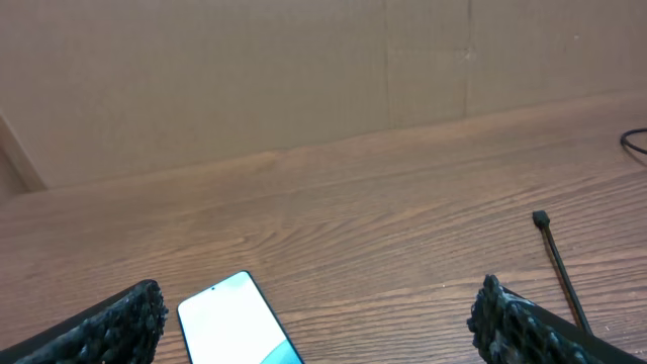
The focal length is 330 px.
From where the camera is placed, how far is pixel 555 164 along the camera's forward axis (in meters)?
0.44

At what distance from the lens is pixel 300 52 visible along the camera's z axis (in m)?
0.54

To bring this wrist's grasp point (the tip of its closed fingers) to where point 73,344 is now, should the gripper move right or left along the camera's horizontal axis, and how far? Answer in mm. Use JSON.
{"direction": "left", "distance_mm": 48}

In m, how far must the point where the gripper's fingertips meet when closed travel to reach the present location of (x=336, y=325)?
0.21

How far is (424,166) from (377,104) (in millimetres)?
169

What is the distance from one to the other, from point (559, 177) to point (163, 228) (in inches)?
20.73

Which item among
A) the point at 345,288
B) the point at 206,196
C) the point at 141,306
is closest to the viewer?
the point at 141,306

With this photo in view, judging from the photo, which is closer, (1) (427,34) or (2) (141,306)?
(2) (141,306)

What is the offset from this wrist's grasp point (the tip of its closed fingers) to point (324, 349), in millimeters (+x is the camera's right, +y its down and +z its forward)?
(1, 101, 169)

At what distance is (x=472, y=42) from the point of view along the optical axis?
56.2 centimetres

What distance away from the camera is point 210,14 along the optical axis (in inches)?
19.83

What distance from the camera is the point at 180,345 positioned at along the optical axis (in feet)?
0.94

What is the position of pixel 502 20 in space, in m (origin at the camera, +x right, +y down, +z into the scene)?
(0.302, -0.274, 0.549)

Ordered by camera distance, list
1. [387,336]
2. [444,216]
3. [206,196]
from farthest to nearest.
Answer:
[206,196], [444,216], [387,336]

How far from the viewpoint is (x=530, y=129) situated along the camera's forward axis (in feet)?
1.76

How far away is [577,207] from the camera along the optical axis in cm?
36.1

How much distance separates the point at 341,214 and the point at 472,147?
0.836 feet

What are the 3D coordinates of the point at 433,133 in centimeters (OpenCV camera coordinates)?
(19.2, -8.6, 57.8)

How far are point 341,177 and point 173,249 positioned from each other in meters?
0.25

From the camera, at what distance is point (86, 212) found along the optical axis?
1.697 feet

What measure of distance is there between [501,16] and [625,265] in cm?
43.7

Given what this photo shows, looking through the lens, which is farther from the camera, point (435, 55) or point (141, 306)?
point (435, 55)

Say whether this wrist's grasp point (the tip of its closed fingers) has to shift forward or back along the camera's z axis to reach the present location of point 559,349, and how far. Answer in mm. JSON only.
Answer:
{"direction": "back", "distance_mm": 30}

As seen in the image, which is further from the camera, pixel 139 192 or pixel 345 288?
pixel 139 192

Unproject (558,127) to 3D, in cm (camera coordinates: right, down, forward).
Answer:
(38.2, -8.9, 53.0)

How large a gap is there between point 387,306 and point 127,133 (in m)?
0.53

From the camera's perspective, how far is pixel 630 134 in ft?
1.57
